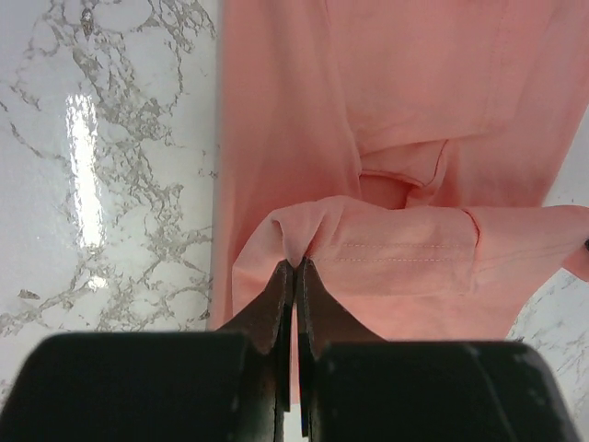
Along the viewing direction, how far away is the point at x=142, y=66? The camera is 16 centimeters from the point at x=142, y=66.
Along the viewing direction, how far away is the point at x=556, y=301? The camera is 33 centimeters from the point at x=556, y=301.
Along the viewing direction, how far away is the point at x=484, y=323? The camera is 23 centimeters from the point at x=484, y=323.
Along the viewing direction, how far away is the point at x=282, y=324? The camera is 8 centimeters from the point at x=282, y=324.
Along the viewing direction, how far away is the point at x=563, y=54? The camera is 22 centimeters from the point at x=563, y=54.
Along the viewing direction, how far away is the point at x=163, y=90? The camera is 17 centimeters from the point at x=163, y=90.
